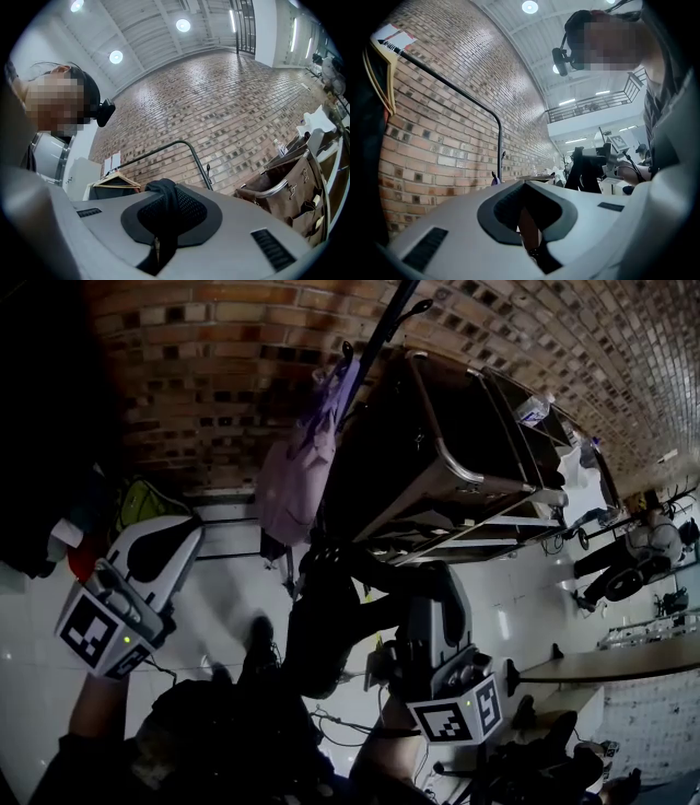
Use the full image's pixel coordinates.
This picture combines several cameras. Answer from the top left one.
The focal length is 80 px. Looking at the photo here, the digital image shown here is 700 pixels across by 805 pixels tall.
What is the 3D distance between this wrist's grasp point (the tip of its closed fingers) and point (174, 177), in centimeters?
72.1

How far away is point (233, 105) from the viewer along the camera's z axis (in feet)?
3.056

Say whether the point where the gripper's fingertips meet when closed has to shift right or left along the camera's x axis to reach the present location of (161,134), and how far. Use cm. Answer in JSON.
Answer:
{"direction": "left", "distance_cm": 17.1}

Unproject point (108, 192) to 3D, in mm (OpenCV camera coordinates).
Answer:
(-596, 475, 534)

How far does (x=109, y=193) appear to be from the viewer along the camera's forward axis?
53.9cm

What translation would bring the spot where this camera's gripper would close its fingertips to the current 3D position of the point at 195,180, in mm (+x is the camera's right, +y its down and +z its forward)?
(182, 318, 577)

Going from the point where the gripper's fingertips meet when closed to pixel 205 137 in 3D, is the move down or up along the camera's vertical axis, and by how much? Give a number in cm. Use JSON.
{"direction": "up", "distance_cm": 7.1}

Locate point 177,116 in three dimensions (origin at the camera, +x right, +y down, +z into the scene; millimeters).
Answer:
(30, -323, 1133)

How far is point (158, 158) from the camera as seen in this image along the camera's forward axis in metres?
0.906

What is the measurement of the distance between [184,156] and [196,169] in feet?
0.545

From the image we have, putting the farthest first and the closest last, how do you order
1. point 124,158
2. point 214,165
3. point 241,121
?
1. point 124,158
2. point 241,121
3. point 214,165

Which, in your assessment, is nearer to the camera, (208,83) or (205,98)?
(205,98)

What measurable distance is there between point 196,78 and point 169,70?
1.529 metres

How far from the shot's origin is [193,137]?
0.893 meters

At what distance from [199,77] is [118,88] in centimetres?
394.6

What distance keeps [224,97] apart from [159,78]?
7.036 feet

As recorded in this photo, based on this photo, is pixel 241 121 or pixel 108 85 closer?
pixel 241 121

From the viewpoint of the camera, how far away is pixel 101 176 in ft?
3.457

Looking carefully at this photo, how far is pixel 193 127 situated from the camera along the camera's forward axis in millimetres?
962

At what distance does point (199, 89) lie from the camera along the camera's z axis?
1308 millimetres

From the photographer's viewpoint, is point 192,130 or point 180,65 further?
point 180,65

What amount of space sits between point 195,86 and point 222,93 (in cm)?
57.2

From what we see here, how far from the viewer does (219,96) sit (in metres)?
1.090

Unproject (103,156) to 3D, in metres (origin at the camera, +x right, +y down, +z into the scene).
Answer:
(-1.397, 0.327, 1.285)

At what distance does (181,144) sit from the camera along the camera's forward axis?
0.899 m

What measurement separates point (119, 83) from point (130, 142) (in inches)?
157.94

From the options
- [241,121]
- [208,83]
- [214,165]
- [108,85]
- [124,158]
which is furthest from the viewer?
[108,85]
